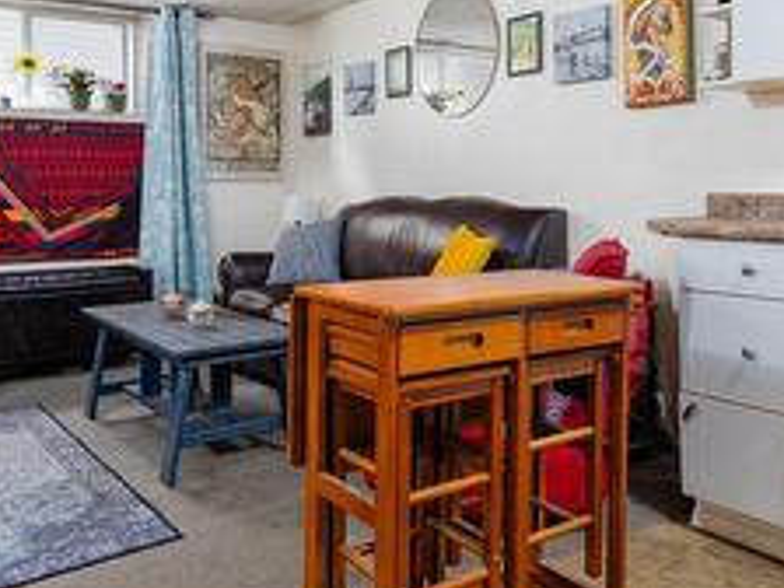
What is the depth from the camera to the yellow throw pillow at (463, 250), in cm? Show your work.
Edge pixels: (465, 224), (440, 276)
Actual size across the view: about 26.0 cm
Size in pixels = sqrt((465 - 440)^2 + (276 - 224)^2) = 58 px
Focal length: about 820 px
Depth = focal length * actual size / size in pixels = 820 * 26.0 / 58 = 367.6 cm
